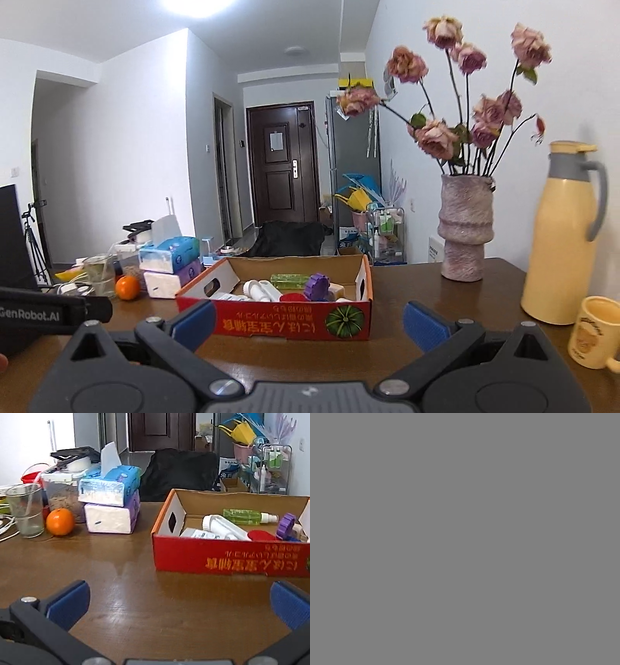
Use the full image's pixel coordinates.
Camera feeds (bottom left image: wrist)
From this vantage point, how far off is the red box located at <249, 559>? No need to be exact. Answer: Approximately 437 mm.
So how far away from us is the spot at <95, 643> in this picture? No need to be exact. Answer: Approximately 346 mm.
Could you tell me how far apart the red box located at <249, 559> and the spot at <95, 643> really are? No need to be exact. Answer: Approximately 266 mm.
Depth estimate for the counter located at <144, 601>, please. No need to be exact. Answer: Approximately 418 mm.
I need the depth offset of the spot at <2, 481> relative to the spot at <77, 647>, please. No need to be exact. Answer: Approximately 2918 mm.
